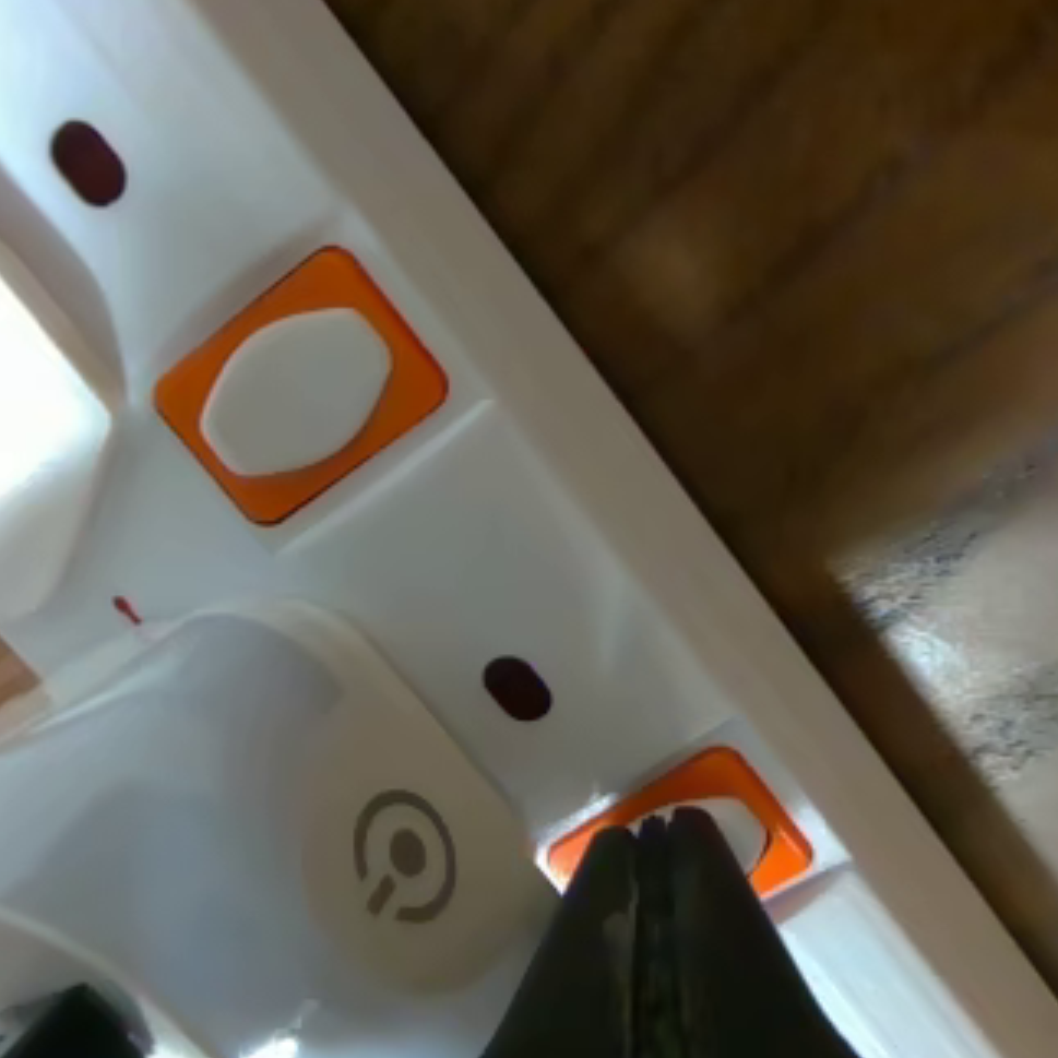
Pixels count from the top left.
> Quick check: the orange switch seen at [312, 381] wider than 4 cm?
no
